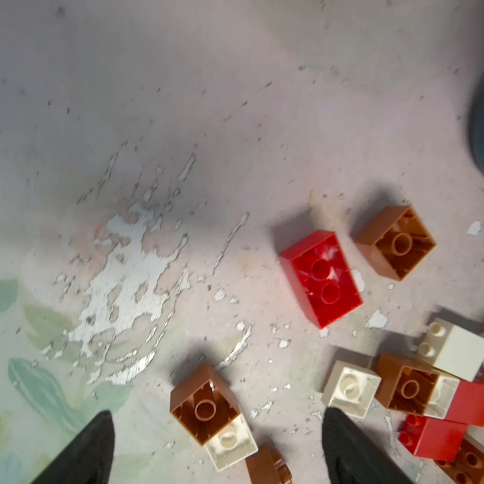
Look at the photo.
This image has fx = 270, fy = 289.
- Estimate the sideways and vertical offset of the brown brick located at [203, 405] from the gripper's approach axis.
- It's 0.008 metres left and 0.068 metres down in the gripper's frame.
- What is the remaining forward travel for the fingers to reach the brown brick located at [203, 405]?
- Estimated 0.057 metres.
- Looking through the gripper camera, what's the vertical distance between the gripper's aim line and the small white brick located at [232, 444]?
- Looks like 0.115 metres down.
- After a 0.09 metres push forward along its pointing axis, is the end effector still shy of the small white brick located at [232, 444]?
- No.
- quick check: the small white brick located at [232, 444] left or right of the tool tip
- Right for the small white brick located at [232, 444].
